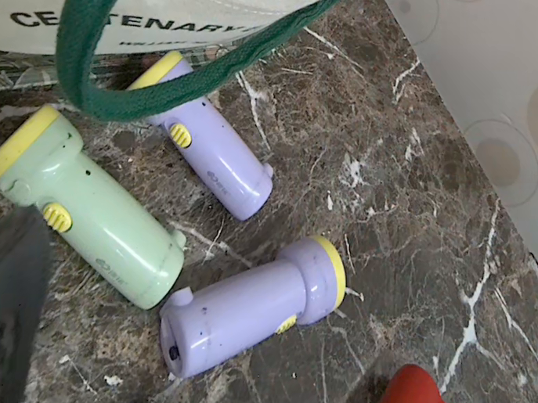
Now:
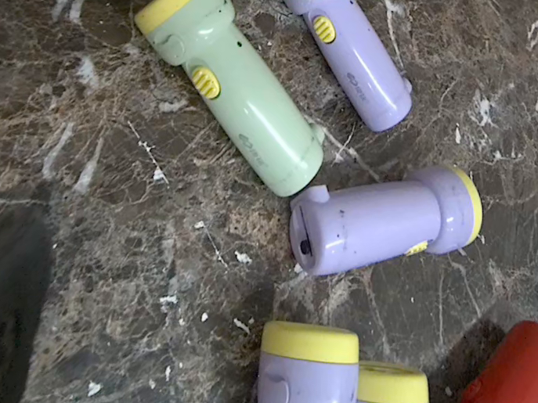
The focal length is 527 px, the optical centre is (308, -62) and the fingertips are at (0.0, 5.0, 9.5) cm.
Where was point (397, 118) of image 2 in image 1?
[259, 203]
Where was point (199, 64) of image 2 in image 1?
[49, 201]
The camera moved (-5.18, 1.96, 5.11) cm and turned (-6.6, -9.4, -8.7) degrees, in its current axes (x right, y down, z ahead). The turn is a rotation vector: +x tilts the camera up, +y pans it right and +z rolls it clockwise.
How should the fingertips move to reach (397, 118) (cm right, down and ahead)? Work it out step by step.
Same point in image 1: (259, 203)
Lens distortion: small
Without the rotation = (259, 203) rotated by (6.6, 9.4, 8.7) degrees = (313, 126)
Shift in x = 313 − 397 = -84 px
Pixels from centre = 313 − 308 = 5 px
Depth = (focal length × move right − pixels from centre × move ahead) / shift = (527 × (-5.18) − 5 × 5.11) / (-84) = (-2729.86 − 25.55) / (-84) = -2755.41 / (-84) = 32.8 cm
Right of the camera ≈ 5.6 cm
Down from the camera ≈ 10.5 cm
Offset = (right, down, depth) − fingertips = (5.6, 10.5, 32.8) − (0.0, 5.0, 9.5) = (5.6, 5.5, 23.3) cm
Between the fingers? no
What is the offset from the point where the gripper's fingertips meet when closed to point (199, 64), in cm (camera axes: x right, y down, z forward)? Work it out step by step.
Same point in image 1: (49, 201)
Lens distortion: small
Without the rotation = (49, 201) rotated by (6.6, 9.4, 8.7) degrees = (130, 84)
Shift in x = 130 − 199 = -69 px
Pixels from centre = 130 − 308 = -178 px
Depth = (focal length × move right − pixels from centre × move ahead) / shift = (527 × (-5.18) − (-178) × 5.11) / (-69) = (-2729.86 − (-909.58)) / (-69) = -1820.28 / (-69) = 26.4 cm
Right of the camera ≈ -5.5 cm
Down from the camera ≈ 5.9 cm
Offset = (right, down, depth) − fingertips = (-5.5, 5.9, 26.4) − (0.0, 5.0, 9.5) = (-5.5, 0.9, 16.9) cm
Between the fingers? no
